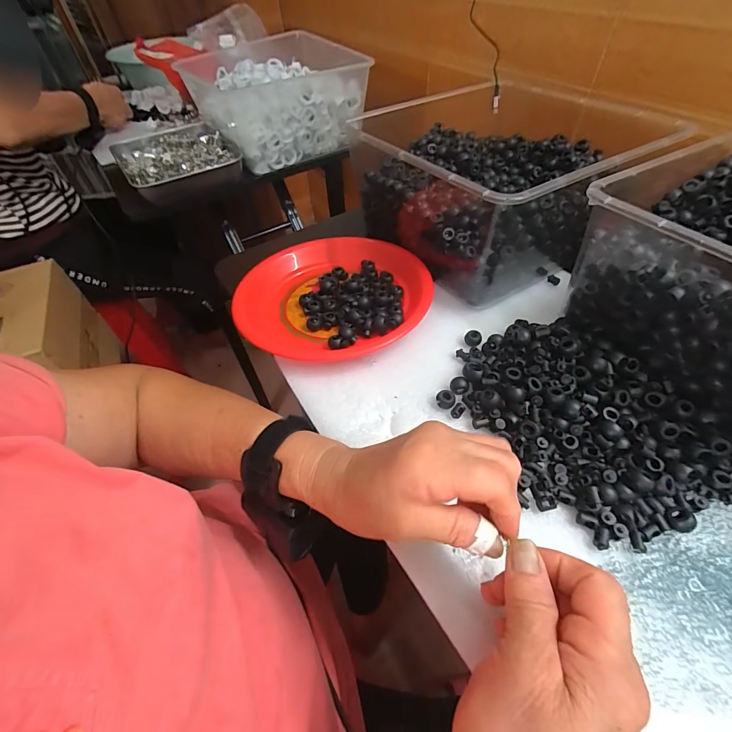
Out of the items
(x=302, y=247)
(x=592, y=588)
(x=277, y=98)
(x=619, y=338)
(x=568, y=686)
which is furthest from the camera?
(x=277, y=98)

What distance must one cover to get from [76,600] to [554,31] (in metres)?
1.05

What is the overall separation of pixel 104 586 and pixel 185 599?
0.05 m

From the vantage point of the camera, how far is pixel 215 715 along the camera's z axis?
0.19 metres

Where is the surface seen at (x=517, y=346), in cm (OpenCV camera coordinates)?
(14.9, -1.9, 35.6)

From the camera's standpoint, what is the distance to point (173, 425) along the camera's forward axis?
0.966 feet

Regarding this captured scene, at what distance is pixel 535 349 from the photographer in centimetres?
34.6

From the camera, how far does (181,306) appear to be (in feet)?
3.39

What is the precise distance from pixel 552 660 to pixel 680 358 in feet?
0.91

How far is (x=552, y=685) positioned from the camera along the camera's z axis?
14.8 centimetres

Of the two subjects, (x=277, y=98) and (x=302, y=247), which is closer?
(x=302, y=247)

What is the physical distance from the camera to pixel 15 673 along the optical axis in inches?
5.57

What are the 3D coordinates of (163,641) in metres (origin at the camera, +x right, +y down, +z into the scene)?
(-0.106, 0.144, 0.189)

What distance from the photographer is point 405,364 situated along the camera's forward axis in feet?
1.24

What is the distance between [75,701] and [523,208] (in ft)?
1.60

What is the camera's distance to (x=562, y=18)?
2.213ft

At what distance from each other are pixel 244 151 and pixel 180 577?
2.241ft

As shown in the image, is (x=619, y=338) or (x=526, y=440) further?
(x=619, y=338)

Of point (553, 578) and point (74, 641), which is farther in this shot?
point (553, 578)

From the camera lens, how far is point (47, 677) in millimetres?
149

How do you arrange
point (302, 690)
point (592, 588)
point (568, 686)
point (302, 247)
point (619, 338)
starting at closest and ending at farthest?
1. point (568, 686)
2. point (592, 588)
3. point (302, 690)
4. point (619, 338)
5. point (302, 247)

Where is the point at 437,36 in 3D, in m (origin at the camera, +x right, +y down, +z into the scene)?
(0.195, -0.901, 0.989)

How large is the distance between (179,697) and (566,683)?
18.2 centimetres
